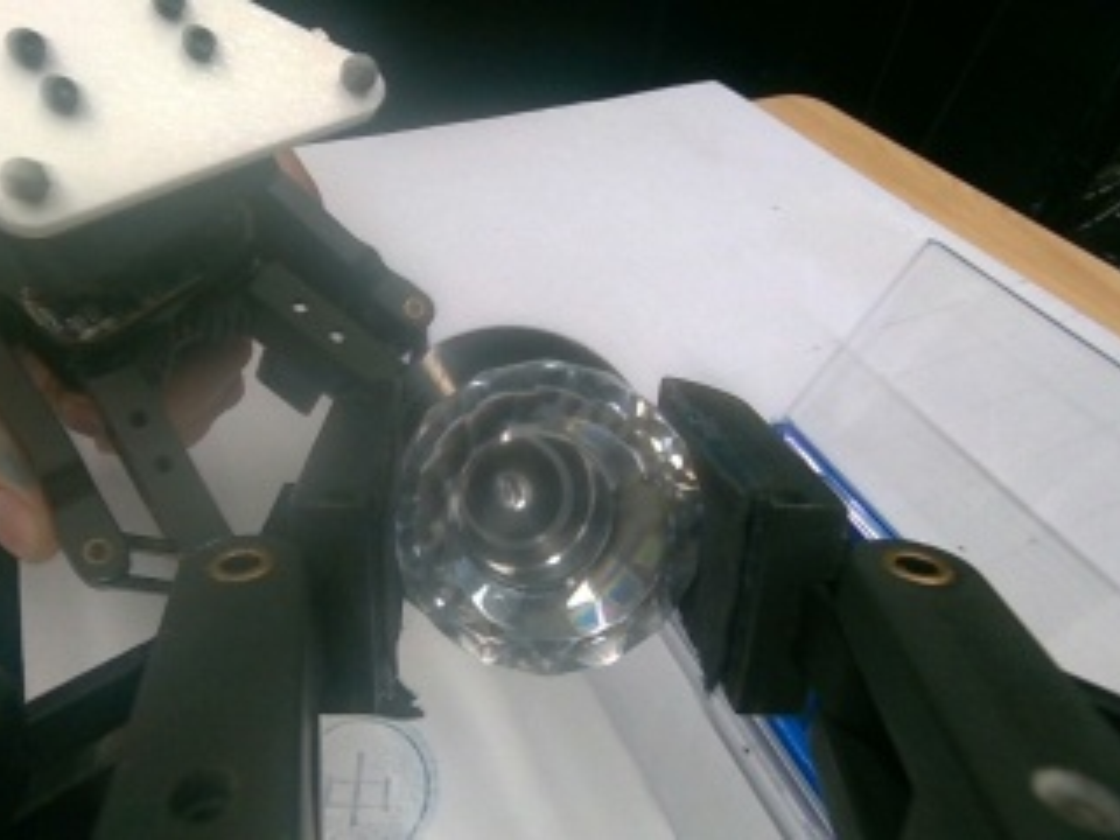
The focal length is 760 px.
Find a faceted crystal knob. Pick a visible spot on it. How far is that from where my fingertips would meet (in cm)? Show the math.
Where the fingertips would meet: at (531, 464), depth ≈ 11.2 cm
Faceted crystal knob: at (547, 495), depth ≈ 8.7 cm
Ahead = object depth - fingertip depth = 8.7 - 11.2 = -2.5 cm
Right of the fingertips ≈ 0.0 cm
Down from the fingertips ≈ 0.2 cm
Straight-line distance = sqrt(ahead^2 + right^2 + down^2) = sqrt((-2.5)^2 + 0.0^2 + 0.2^2) = 2.5 cm
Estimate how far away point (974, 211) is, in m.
0.49
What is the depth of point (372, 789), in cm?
21.3
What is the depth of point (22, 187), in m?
0.10
